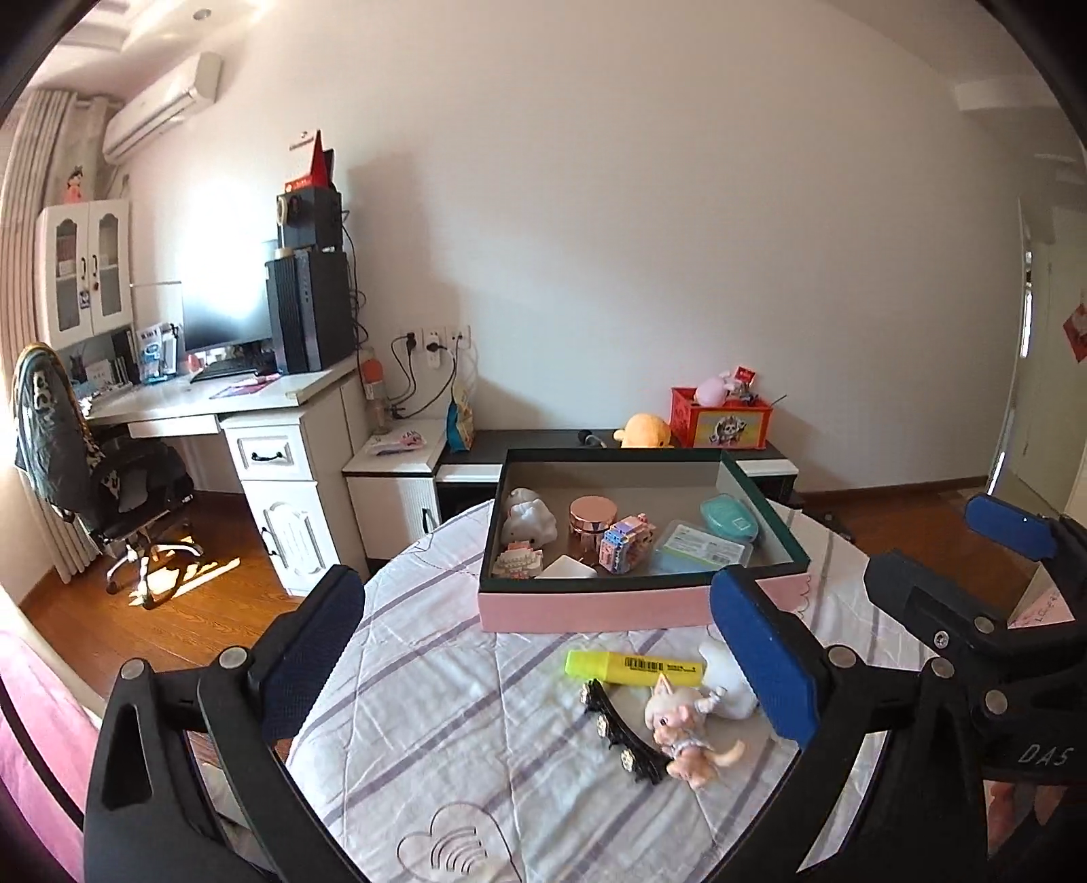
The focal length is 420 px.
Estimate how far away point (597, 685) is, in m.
0.260
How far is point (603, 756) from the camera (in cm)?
21.3
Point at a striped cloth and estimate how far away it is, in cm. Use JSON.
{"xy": [442, 714], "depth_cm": 24.3}
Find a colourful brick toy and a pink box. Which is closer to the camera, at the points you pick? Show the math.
Colourful brick toy: at (626, 541), depth ≈ 35.7 cm
Pink box: at (598, 608), depth ≈ 30.8 cm
Compare the depths: 30.8 < 35.7
Answer: pink box
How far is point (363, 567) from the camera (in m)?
1.339
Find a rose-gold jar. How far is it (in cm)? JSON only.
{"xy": [593, 517], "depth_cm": 37.8}
